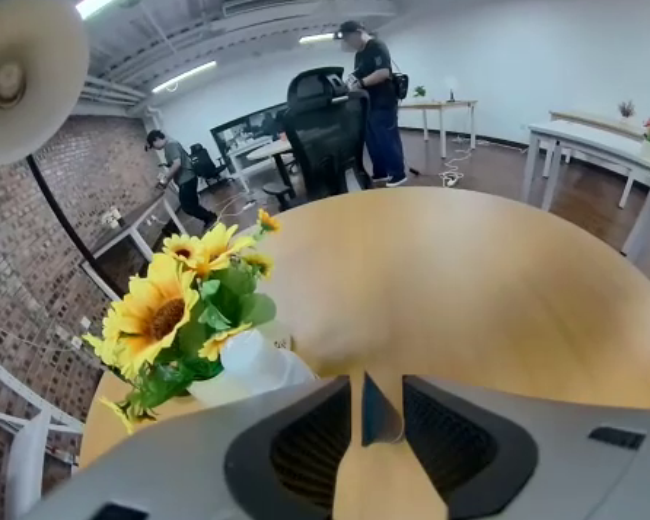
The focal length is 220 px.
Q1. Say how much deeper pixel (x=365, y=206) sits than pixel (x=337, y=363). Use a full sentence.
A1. The depth gap between pixel (x=337, y=363) and the farther pixel (x=365, y=206) is 268mm.

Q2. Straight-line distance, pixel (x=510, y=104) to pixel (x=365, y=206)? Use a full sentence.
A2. Pixel (x=510, y=104) and pixel (x=365, y=206) sit about 3801mm from each other.

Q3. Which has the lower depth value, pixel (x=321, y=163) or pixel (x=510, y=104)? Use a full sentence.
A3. Of pixel (x=321, y=163) and pixel (x=510, y=104), the one in front from the camera's view is pixel (x=321, y=163).

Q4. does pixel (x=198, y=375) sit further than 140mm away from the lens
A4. Yes.

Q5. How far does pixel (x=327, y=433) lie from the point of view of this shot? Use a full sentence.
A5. The distance between the lens and pixel (x=327, y=433) is 82mm.

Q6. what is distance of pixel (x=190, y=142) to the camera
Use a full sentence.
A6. The photo places pixel (x=190, y=142) at a depth of 4286mm.

